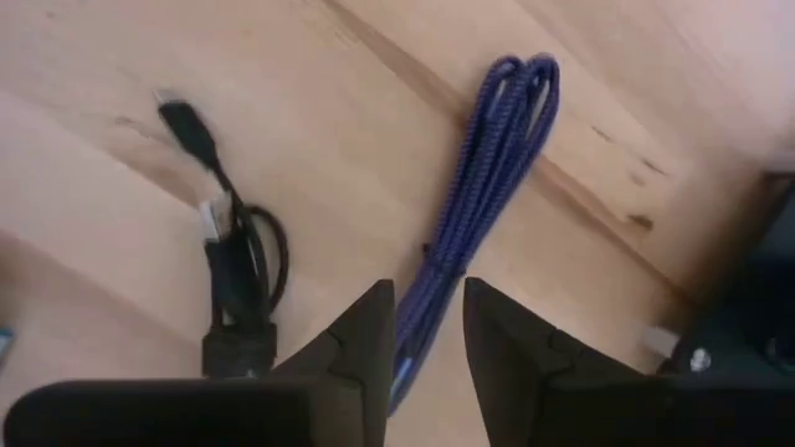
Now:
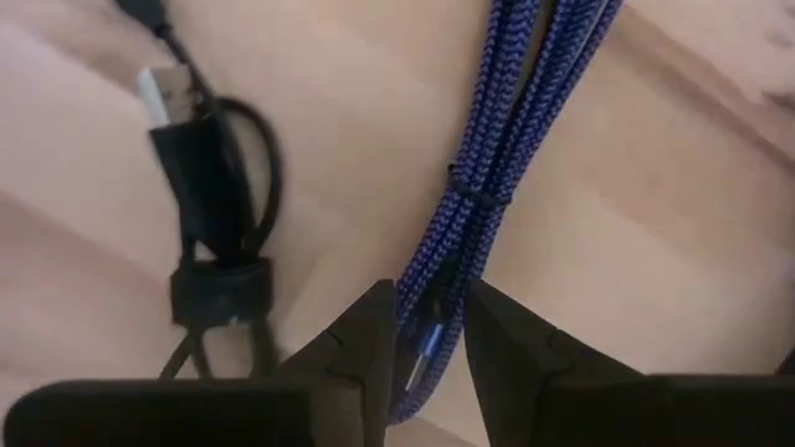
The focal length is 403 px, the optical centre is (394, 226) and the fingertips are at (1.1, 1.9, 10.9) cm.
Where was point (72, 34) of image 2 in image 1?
[132, 150]
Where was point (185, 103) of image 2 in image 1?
[228, 219]
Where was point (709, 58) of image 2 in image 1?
[592, 190]
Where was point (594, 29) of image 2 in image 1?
[525, 162]
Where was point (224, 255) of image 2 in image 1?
[241, 321]
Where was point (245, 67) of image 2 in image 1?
[265, 181]
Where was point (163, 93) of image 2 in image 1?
[214, 214]
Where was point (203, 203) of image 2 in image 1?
[231, 282]
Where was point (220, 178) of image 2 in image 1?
[246, 265]
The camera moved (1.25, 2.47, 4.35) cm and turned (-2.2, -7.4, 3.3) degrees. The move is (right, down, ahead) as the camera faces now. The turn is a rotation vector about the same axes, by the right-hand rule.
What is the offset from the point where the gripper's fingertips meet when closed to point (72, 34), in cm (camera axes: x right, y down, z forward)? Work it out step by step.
Match in image 1: (132, 150)
Lens distortion: small
Corrected for the turn = (132, 150) rotated by (2.2, 7.4, -3.3) degrees = (195, 153)
Parallax in x = 195 - 72 = 123 px
Pixels from centre = 195 - 394 = -199 px
Depth = (focal length × move right - pixels from centre × move ahead) / parallax = (403 × 1.25 - (-199) × 4.35) / 123 = (503.75 - (-865.65)) / 123 = 1369.4 / 123 = 11.1 cm
Right of the camera ≈ -9.0 cm
Down from the camera ≈ -5.4 cm
Offset = (right, down, depth) - fingertips = (-9.0, -5.4, 11.1) - (1.1, 1.9, 10.9) = (-10.1, -7.3, 0.2) cm
Would the fingertips close on that exact spot? no
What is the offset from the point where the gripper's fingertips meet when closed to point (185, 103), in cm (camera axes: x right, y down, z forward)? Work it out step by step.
Match in image 1: (228, 219)
Lens distortion: small
Corrected for the turn = (228, 219) rotated by (2.2, 7.4, -3.3) degrees = (285, 212)
Parallax in y = 212 - 103 = 109 px
Pixels from centre = 212 - 226 = -14 px
Depth = (focal length × move down - pixels from centre × move ahead) / parallax = (403 × 2.47 - (-14) × 4.35) / 109 = (995.41 - (-60.9)) / 109 = 1056.31 / 109 = 9.7 cm
Right of the camera = (x - centre x) × depth / focal length = (185 - 394) × 9.7 / 403 = -5.0 cm
Down from the camera = (y - centre y) × depth / focal length = (103 - 226) × 9.7 / 403 = -3.0 cm
Offset = (right, down, depth) - fingertips = (-5.0, -3.0, 9.7) - (1.1, 1.9, 10.9) = (-6.1, -4.9, -1.2) cm
Would the fingertips close on that exact spot? no
